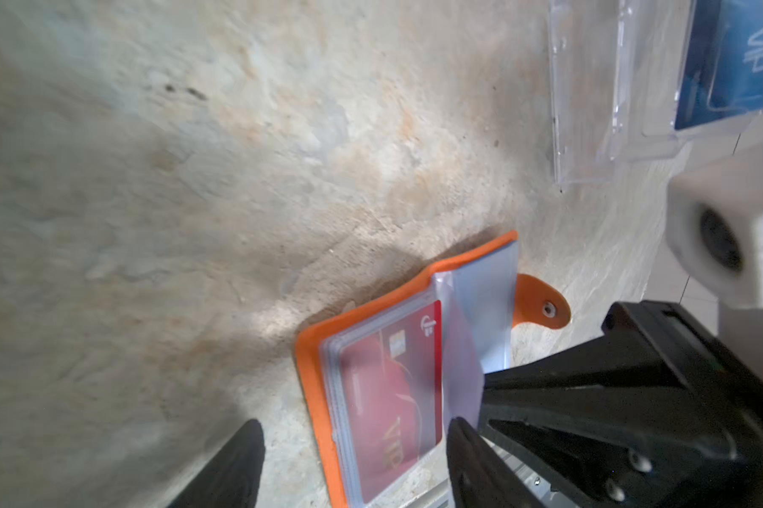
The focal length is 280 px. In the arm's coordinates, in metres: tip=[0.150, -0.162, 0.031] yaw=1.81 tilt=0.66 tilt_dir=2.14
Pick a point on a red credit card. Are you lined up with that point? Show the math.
Red credit card: pixel (392, 362)
Going straight down, the gripper lands at: (320, 399)
Gap right in the image ≈ 0.035 m
Gap up in the image ≈ 0.004 m
Image right, in the arm's axes = (cos(yaw), sin(yaw)) = (cos(1.81), sin(1.81)) = (-0.237, 0.972)
Image up, in the arm's axes = (-sin(yaw), cos(yaw)) = (-0.972, -0.237)
Move = gap right * image right + gap up * image up = 0.035 * (-0.237, 0.972) + 0.004 * (-0.972, -0.237) = (-0.012, 0.033) m
Goal = tip + move = (0.150, -0.162) + (-0.012, 0.033) = (0.138, -0.129) m
Distance to move = sqrt((-0.012)^2 + 0.033^2) = 0.035 m
Lined up (within 0.02 m)? 0.035 >= 0.02, so no
